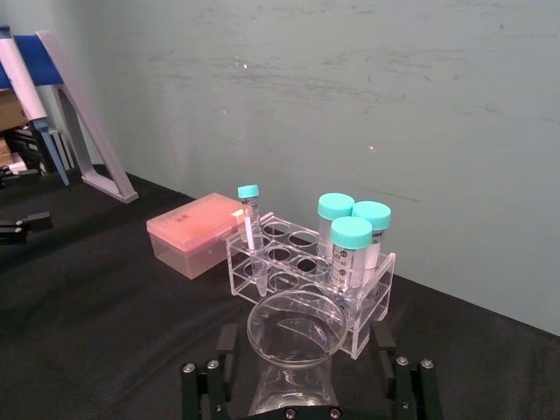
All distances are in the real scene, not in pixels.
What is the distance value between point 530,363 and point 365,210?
204 millimetres

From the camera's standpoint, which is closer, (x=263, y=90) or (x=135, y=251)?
(x=135, y=251)

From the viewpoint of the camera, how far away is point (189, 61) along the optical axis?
903 millimetres

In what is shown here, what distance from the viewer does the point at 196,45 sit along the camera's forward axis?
0.865 metres

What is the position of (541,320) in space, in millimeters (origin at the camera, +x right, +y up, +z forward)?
(470, -197, 612)

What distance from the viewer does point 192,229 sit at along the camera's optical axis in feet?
1.391

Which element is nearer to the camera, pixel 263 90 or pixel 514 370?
pixel 514 370

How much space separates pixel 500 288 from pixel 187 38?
0.900 meters

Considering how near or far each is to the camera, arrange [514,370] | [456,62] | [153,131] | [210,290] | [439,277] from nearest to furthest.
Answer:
[514,370] → [210,290] → [456,62] → [439,277] → [153,131]

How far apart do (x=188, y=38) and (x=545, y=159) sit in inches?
31.96

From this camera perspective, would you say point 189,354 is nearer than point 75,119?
Yes

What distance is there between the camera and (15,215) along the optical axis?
59.2 centimetres

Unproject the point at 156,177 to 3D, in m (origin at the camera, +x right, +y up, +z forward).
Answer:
(-0.442, 0.120, 1.234)

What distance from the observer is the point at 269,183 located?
89.6 centimetres

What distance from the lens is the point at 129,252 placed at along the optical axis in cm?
47.9

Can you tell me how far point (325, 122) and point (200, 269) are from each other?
17.30 inches

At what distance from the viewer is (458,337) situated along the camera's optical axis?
0.334 metres

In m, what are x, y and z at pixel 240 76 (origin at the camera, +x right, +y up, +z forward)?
(-0.093, 0.319, 0.817)

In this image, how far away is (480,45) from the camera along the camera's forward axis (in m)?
0.511

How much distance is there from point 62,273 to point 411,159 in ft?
1.945

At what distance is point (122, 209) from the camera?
0.595 metres

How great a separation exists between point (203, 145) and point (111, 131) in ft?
1.743

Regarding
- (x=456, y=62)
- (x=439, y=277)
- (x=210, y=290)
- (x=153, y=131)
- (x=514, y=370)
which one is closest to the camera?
(x=514, y=370)
